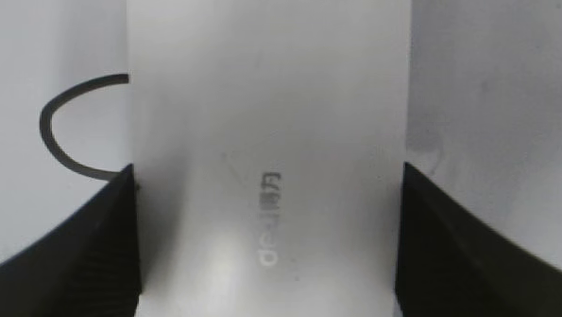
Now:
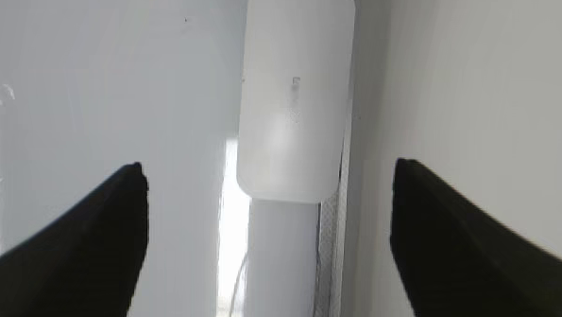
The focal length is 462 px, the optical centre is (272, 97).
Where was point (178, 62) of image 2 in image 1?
out of view
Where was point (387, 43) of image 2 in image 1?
out of view
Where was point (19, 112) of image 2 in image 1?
out of view
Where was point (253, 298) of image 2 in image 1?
out of view
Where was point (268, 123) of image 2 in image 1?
out of view
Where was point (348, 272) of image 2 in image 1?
out of view
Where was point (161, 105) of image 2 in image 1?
out of view
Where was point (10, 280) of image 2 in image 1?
on the gripper
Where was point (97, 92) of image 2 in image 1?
out of view
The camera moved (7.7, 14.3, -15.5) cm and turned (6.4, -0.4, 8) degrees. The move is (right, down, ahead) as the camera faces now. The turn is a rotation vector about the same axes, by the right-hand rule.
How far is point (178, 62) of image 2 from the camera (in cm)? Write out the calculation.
Match in image 1: out of view, so can't triangulate
Depth ≈ 30.4 cm
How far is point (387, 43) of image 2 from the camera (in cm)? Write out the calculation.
Match in image 1: out of view, so can't triangulate
Depth ≈ 30.1 cm
